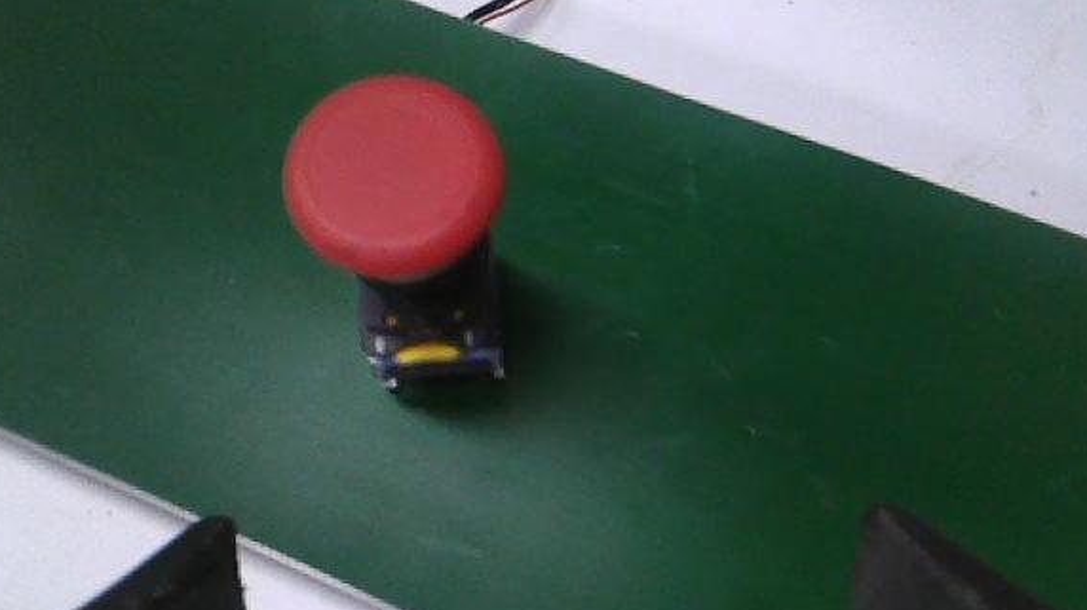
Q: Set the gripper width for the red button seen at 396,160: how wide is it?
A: 1.4 in
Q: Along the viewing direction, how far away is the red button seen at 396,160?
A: 6.3 in
